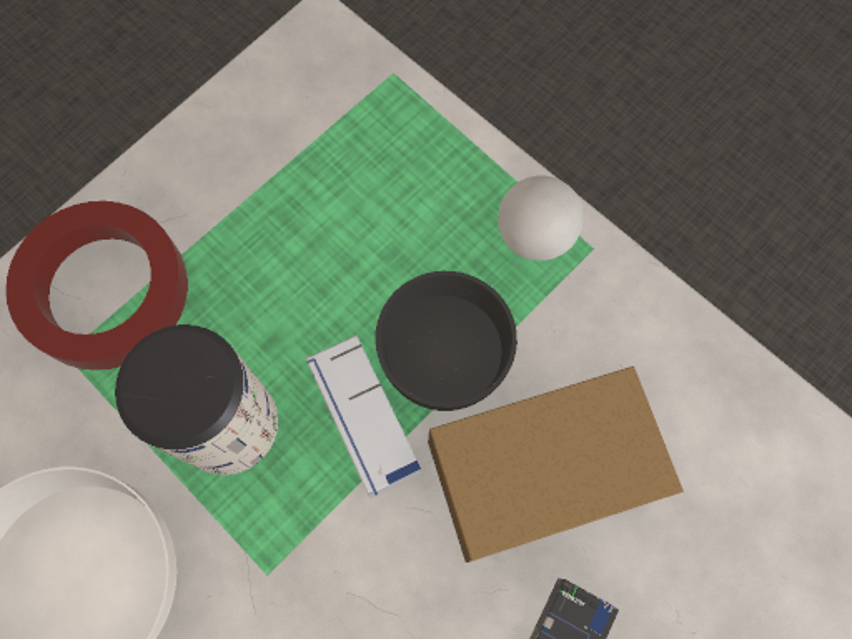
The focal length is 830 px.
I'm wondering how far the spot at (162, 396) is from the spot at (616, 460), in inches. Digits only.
10.1

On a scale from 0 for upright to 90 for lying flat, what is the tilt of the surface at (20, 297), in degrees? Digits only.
90

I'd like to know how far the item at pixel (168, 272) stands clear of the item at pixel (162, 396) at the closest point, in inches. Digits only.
1.6

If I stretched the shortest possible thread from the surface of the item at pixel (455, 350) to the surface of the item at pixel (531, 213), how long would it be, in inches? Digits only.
1.3

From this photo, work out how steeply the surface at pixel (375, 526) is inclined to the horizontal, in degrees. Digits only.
0

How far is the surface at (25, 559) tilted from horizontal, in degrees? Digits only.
0

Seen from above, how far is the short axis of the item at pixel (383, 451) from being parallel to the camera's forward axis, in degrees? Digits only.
64

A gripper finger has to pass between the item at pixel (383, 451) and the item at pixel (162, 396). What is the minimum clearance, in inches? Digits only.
1.2

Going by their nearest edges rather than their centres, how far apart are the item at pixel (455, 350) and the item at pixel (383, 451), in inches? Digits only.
0.2

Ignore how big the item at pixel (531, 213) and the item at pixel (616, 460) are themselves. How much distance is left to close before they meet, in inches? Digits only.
3.5

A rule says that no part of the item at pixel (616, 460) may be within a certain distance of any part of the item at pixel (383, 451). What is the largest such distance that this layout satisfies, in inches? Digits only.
0.4

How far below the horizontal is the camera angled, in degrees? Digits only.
73

